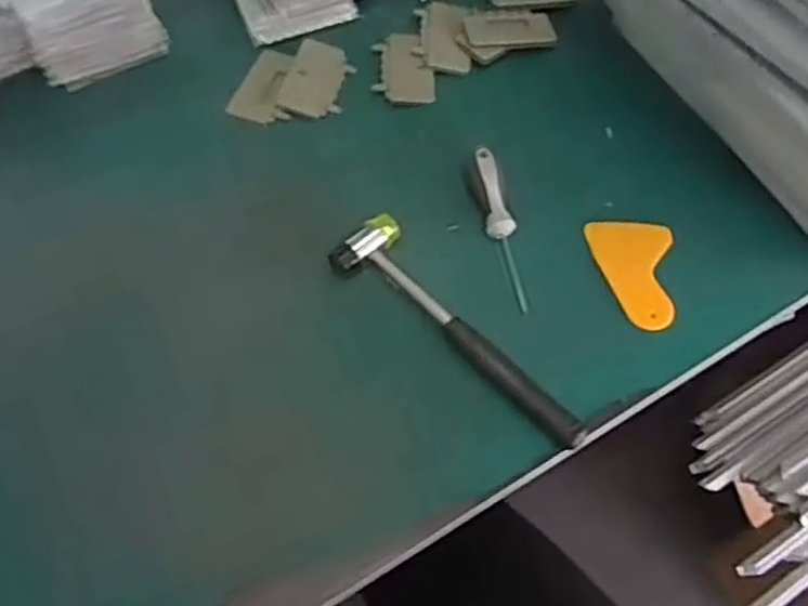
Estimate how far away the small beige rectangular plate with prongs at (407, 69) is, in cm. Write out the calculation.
Edge pixels: (403, 33), (403, 105)
Real size ≈ 6.8 cm
Size in pixels = 105 − 33 = 72 px
Focal length ≈ 820 px
Distance = focal length × real size / size in pixels = 820 × 6.8 / 72 = 77.4 cm
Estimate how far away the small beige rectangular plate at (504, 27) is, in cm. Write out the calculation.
Edge pixels: (464, 29), (554, 29)
Real size ≈ 8.7 cm
Size in pixels = 554 − 464 = 90 px
Distance = focal length × real size / size in pixels = 820 × 8.7 / 90 = 79.3 cm
